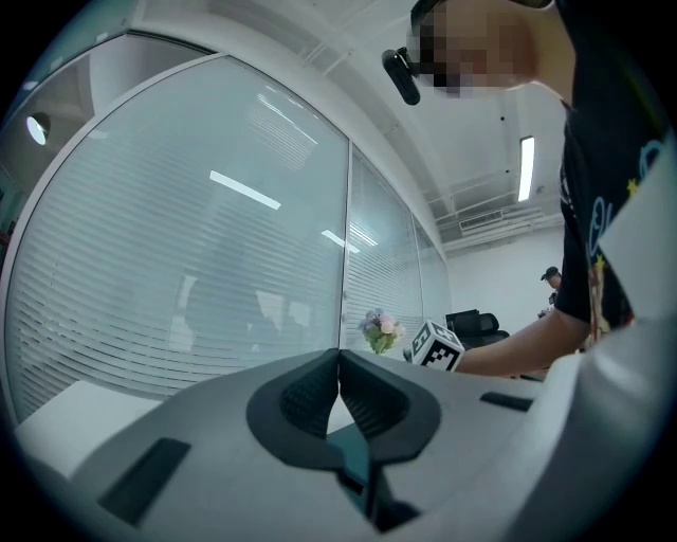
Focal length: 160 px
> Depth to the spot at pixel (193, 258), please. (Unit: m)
Depth: 0.315 metres.
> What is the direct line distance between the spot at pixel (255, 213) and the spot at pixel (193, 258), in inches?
9.0 inches or so.
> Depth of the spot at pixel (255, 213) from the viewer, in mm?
Somewhere near 455 millimetres.
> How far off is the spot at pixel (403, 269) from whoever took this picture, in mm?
About 1178 millimetres from the camera.
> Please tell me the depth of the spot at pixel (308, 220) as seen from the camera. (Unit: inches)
Around 23.8 inches.
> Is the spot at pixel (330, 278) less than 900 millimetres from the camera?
yes
